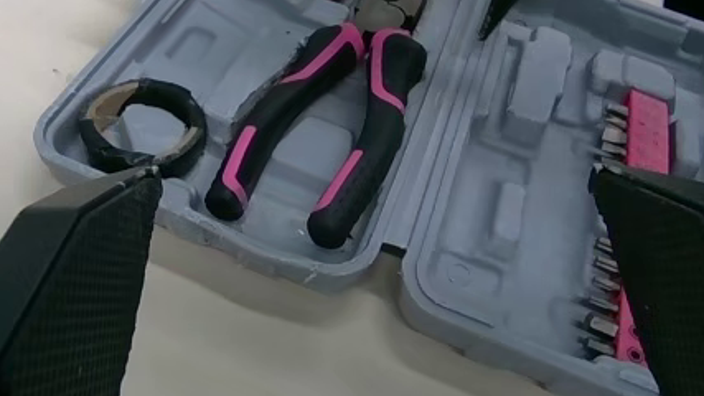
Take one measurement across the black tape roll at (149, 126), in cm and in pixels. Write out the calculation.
Physical span ≈ 4.3 cm
Edges: (79, 121), (206, 131)
Span in pixels = √((206 − 79)² + (131 − 121)²) = 127 px
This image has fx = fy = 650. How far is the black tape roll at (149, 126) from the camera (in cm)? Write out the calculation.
Depth = focal length × physical span ÷ span in pixels = 650 × 4.3 ÷ 127 = 22.0 cm
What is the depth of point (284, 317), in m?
0.203
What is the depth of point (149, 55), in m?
0.255
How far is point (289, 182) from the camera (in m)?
0.230
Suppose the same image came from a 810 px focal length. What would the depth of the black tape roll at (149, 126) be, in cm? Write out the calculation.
Depth = focal length × physical span ÷ span in pixels = 810 × 4.3 ÷ 127 = 27.4 cm
